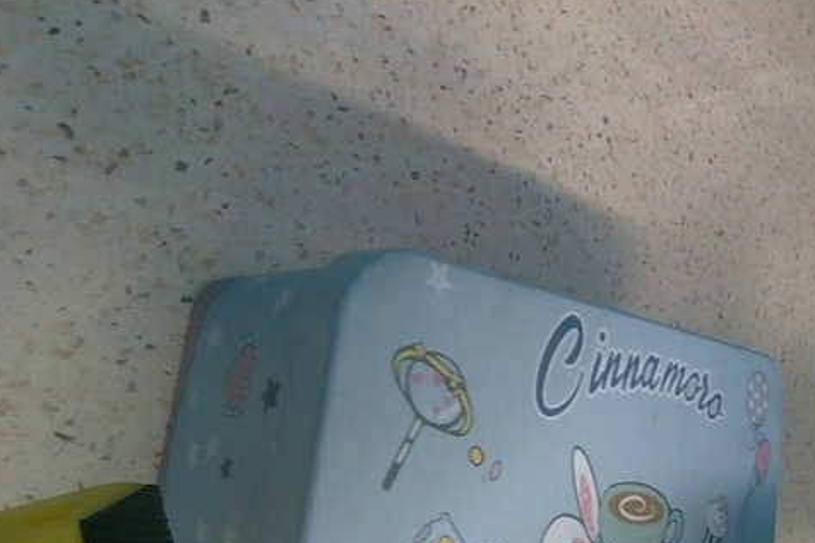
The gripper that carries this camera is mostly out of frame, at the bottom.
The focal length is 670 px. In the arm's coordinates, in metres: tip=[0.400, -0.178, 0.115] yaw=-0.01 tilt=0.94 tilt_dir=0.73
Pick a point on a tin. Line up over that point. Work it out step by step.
Tin: pixel (499, 449)
Spot straight below the gripper: (374, 491)
Gap right in the image ≈ 0.029 m
Gap up in the image ≈ 0.004 m
Image right, in the arm's axes = (cos(yaw), sin(yaw)) = (cos(-0.01), sin(-0.01)) = (1.000, -0.010)
Image up, in the arm's axes = (-sin(yaw), cos(yaw)) = (0.010, 1.000)
Move = gap right × image right + gap up × image up = 0.029 × (1.000, -0.010) + 0.004 × (0.010, 1.000) = (0.029, 0.004) m
Goal = tip + move = (0.400, -0.178) + (0.029, 0.004) = (0.429, -0.174) m
Distance to move = √(0.029² + 0.004²) = 0.029 m
Lined up already (within 0.02 m)? 0.029 ≥ 0.02, so no
